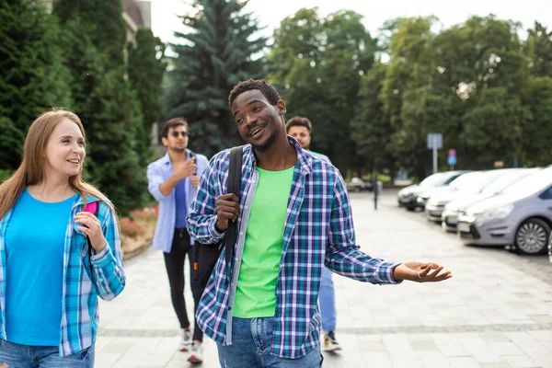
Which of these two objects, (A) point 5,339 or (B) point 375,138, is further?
(B) point 375,138

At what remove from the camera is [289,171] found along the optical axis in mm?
2492

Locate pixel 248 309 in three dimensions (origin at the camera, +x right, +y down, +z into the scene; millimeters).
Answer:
(-112, 516, 2381)

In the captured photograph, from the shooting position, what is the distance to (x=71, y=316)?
2475 mm

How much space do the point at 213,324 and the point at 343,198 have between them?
0.76 meters

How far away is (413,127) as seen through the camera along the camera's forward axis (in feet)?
125

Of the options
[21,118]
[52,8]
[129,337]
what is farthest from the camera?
[52,8]

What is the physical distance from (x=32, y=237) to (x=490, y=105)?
1412 inches

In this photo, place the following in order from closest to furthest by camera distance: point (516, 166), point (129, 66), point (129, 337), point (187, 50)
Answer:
point (129, 337) < point (129, 66) < point (187, 50) < point (516, 166)

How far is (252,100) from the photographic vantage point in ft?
8.18

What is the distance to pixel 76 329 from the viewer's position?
2479mm

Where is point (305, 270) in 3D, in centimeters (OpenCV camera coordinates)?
(12, 36, 239)

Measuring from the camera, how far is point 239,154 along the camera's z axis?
8.39 feet

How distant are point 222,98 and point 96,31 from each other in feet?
35.6

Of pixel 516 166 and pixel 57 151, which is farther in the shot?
pixel 516 166

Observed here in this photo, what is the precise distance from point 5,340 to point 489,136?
36.6m

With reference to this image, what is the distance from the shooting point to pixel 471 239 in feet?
38.2

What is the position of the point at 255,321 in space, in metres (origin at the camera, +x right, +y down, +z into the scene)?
(-0.08, 0.56, 2.37)

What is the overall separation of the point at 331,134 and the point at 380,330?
4210cm

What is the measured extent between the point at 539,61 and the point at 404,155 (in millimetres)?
28801

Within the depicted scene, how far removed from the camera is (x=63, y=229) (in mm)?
2508

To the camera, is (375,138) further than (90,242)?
Yes

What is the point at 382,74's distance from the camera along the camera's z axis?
4419cm
